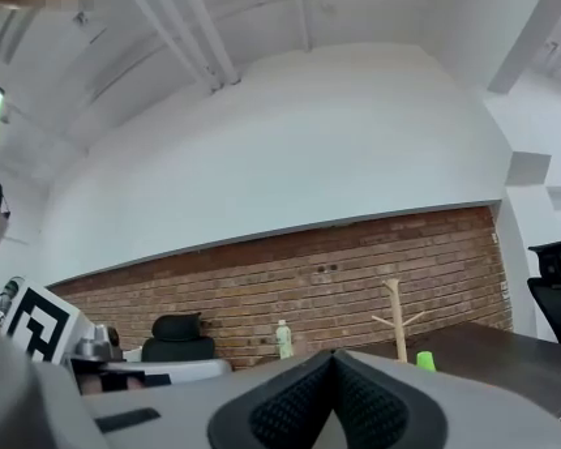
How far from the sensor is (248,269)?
117.4cm

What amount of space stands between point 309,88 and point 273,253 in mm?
1202

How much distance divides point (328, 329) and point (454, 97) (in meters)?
1.823

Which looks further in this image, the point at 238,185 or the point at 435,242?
the point at 238,185

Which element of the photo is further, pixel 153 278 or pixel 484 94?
pixel 153 278

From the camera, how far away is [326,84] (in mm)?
1291

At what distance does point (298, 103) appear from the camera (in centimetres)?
128.6

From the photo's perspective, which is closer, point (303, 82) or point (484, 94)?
point (484, 94)

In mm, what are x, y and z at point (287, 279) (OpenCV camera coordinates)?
(34, 310, 1081)

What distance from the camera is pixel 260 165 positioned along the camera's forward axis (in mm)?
1197

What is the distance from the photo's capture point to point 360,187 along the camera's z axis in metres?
0.971

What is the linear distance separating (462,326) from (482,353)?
14.66 inches

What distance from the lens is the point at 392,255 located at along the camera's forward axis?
3.083ft

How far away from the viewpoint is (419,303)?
0.810 metres

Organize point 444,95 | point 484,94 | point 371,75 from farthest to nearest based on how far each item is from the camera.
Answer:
1. point 371,75
2. point 444,95
3. point 484,94

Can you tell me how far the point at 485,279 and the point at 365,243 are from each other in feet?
2.555

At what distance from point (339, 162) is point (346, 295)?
0.738m

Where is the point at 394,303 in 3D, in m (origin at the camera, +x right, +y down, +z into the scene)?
(0.279, 0.195, 0.404)

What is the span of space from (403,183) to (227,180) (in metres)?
1.019

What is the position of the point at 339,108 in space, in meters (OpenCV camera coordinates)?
(0.351, -0.768, 1.177)

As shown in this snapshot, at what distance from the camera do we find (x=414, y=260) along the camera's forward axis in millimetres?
890

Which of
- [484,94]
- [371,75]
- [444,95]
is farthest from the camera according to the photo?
[371,75]

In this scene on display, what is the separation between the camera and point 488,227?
78.3 centimetres
